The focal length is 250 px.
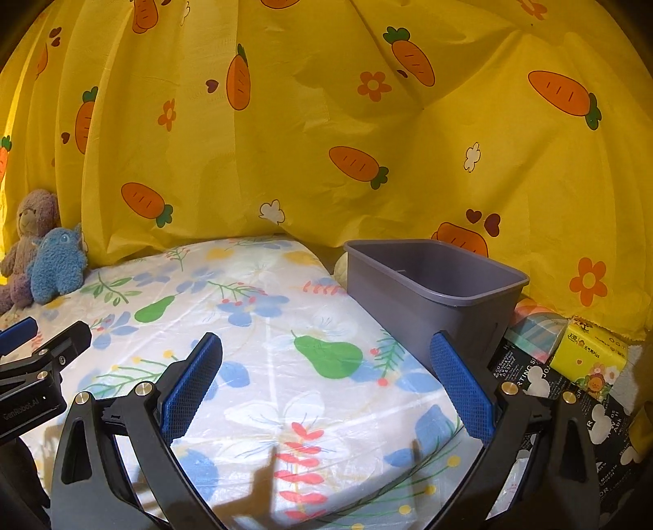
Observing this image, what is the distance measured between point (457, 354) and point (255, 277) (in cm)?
38.9

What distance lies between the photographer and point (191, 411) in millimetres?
72

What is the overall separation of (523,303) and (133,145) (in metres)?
0.930

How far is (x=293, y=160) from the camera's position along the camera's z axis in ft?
1.861

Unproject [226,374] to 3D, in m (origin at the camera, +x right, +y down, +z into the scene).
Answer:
(-0.104, 0.113, 0.235)

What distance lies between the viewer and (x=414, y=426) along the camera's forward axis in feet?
0.568

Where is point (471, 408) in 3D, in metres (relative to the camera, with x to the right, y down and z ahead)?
(0.050, 0.048, 0.065)

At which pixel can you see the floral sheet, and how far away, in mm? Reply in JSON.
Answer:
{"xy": [262, 334], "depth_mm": 301}

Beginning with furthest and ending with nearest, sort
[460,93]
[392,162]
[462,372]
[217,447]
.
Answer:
[392,162] → [460,93] → [217,447] → [462,372]

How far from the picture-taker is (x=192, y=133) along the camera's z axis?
43.6 centimetres

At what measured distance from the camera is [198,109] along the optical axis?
40.4 centimetres

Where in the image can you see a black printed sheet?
[559, 383]

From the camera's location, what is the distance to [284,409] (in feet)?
0.652

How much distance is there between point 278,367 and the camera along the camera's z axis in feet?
0.815

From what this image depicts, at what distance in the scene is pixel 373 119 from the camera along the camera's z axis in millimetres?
560

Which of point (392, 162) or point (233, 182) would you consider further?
point (392, 162)

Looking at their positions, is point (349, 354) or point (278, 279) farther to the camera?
point (278, 279)

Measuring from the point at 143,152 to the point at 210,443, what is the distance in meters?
0.639

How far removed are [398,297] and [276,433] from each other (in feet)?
0.620
